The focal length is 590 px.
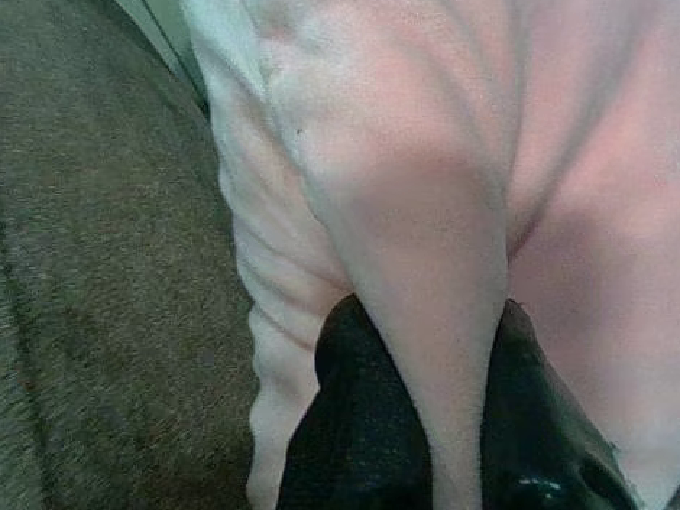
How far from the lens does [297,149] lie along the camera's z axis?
0.261ft

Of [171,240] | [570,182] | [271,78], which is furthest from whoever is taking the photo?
[171,240]

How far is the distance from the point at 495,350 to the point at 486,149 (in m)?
0.028

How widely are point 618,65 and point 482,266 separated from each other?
0.068 meters

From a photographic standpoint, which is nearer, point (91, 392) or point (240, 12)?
point (240, 12)

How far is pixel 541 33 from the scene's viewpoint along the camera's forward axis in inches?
3.95

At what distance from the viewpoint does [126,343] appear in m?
0.151

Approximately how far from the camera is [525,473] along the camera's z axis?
0.058 metres

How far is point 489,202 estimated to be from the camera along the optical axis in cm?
7.3

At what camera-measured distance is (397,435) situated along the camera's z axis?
62mm

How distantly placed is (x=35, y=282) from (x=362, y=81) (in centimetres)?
10.4

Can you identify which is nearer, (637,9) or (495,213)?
(495,213)

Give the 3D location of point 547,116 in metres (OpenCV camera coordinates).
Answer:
(0.036, -0.024, 0.101)

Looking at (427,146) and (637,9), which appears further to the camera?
(637,9)

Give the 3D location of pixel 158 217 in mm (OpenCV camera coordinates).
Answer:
(-55, -11, 184)

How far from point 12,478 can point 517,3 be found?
0.128 meters

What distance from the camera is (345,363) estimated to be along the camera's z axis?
66 millimetres

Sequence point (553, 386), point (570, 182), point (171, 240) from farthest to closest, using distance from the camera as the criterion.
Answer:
point (171, 240) > point (570, 182) > point (553, 386)

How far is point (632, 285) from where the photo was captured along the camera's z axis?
0.108 metres

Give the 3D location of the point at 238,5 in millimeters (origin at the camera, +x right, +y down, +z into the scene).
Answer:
(-16, -40, 97)

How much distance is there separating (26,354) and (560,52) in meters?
0.126

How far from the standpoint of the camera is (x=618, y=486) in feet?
0.194
